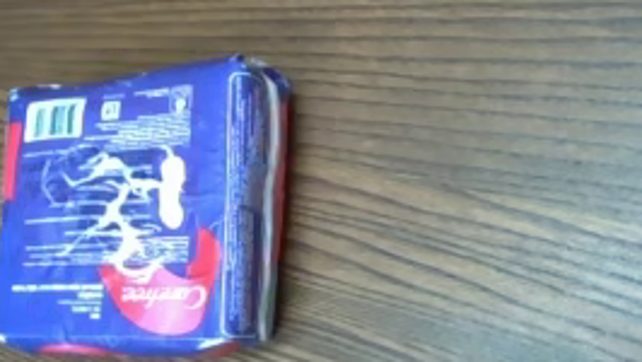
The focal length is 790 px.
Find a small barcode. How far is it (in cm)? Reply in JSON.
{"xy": [54, 119], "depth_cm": 35.4}
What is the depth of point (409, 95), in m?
0.361
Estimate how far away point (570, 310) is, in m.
0.313
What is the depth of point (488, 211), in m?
0.334
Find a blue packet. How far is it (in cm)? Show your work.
Position in the image: (146, 155)
Edges: (129, 354), (146, 72)
Apparent size = sqrt((146 - 129)**2 + (354 - 72)**2) = 283 px
Actual size ~ 11.9 cm
Distance from the camera = focal length * actual size / apparent size = 790 * 11.9 / 283 = 33.2 cm
